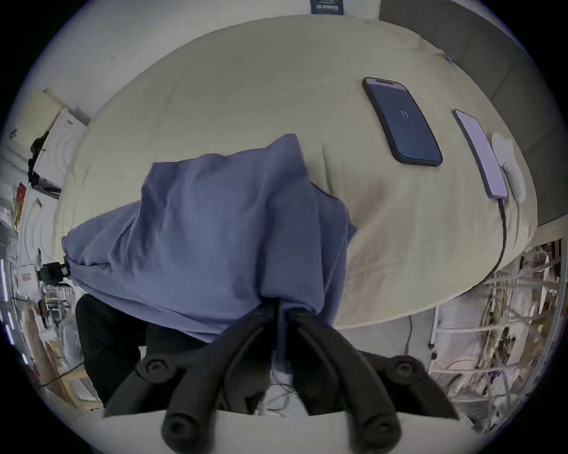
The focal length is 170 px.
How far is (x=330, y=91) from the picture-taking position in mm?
165

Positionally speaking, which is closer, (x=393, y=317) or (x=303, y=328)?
(x=303, y=328)

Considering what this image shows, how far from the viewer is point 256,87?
18.2 cm

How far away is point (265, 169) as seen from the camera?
13.8 centimetres

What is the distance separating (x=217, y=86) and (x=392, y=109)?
262 mm

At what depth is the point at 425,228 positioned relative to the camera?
12.5 cm

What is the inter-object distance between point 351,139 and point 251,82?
17.6cm

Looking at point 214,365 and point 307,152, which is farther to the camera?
point 307,152

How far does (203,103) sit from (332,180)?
0.752 feet

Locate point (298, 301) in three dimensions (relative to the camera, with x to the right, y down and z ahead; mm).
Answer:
(8, 45, 94)

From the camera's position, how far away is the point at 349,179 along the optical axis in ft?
0.47

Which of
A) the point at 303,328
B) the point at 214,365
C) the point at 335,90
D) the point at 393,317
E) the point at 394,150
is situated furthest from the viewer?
the point at 335,90

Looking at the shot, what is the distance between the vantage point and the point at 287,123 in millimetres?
163

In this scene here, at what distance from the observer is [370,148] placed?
0.15m

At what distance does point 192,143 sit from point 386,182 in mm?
229

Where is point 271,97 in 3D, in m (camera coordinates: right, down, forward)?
(-0.016, -0.167, 0.174)

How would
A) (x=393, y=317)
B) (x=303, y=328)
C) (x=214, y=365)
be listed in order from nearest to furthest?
(x=214, y=365), (x=303, y=328), (x=393, y=317)

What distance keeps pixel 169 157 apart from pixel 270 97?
0.510ft

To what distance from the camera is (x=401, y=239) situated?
0.13 metres

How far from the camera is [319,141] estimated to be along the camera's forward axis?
0.15 m

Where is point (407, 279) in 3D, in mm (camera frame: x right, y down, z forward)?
(111, 47, 120)

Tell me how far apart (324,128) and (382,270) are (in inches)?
5.98

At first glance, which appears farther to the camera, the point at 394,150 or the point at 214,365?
the point at 394,150
